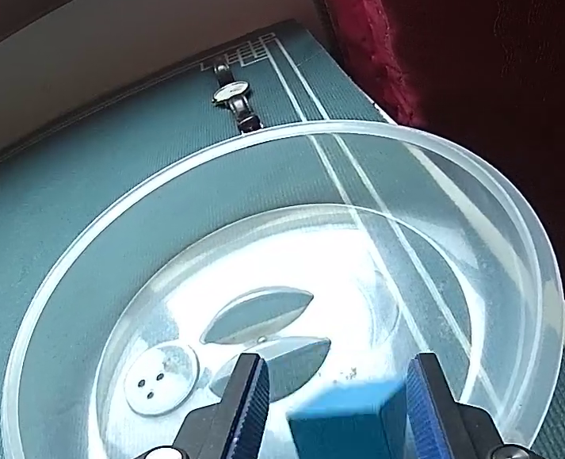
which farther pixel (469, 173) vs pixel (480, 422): Pixel (469, 173)
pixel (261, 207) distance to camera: 0.27 meters
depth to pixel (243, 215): 0.28 meters
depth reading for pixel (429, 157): 0.21 meters
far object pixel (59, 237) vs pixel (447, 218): Pixel (59, 237)
